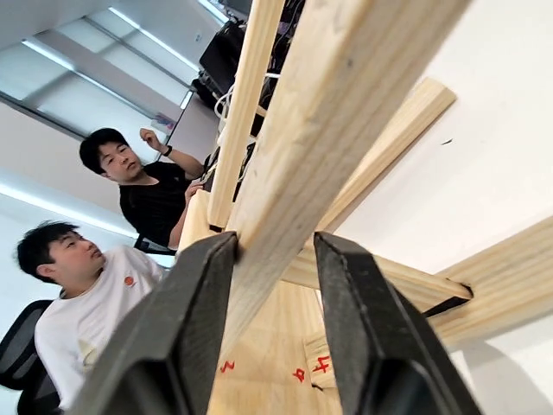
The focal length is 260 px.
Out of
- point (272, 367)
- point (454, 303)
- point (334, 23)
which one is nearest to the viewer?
point (334, 23)

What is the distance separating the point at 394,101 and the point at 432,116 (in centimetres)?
19.5

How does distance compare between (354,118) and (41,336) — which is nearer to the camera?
(354,118)

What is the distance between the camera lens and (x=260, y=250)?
0.304 feet

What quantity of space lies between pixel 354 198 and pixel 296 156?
21.0 cm

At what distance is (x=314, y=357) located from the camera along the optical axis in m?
0.217

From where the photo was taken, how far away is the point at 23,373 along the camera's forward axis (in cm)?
85.9

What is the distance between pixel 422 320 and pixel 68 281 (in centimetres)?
117.9

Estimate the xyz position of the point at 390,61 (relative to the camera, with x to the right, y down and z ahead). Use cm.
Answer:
(2.7, -3.8, 6.1)

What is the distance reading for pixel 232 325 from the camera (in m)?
0.124

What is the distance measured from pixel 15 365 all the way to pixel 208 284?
1.255 meters

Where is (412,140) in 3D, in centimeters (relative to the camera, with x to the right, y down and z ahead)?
(12.1, -7.3, 23.3)

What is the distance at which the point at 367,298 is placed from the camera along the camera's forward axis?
0.061 metres

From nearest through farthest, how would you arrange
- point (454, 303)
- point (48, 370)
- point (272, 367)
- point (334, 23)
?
point (334, 23)
point (454, 303)
point (272, 367)
point (48, 370)

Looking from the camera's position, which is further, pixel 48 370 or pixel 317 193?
pixel 48 370

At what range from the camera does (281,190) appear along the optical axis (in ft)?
0.254

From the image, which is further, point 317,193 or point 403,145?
point 403,145

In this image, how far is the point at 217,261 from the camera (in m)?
0.076

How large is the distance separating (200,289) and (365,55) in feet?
0.218

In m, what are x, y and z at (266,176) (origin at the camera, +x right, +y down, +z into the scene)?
(-0.003, -0.015, 0.085)

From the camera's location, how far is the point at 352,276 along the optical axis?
0.067m

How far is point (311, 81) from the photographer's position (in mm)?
69

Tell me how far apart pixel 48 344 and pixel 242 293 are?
1.113 metres
